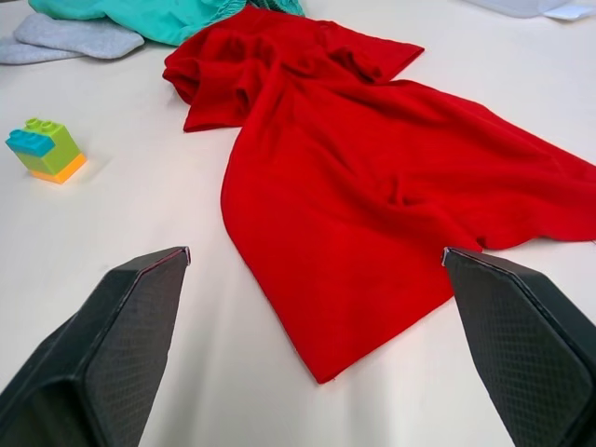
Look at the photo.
Input: Estimate depth: the red t-shirt @ (x=373, y=214). Use metres.
Output: around 0.240 m
Input: Estimate depth: pixel (x=372, y=231). Use metres.
Output: around 0.233 m
Input: Estimate depth: pixel (x=331, y=375). Use metres.
Output: around 0.175 m
Input: Estimate depth: pixel (x=354, y=310). Use metres.
Output: around 0.197 m
Input: Estimate depth: pixel (x=287, y=225). Use metres.
Output: around 0.238 m
Input: Estimate depth: pixel (x=29, y=141). Use metres.
Output: around 0.264 m
Input: Range to pixel (x=524, y=209) in metres?
Output: around 0.234 m
Input: What depth does the camera see pixel (x=162, y=15) at in metres?
Output: around 0.440 m
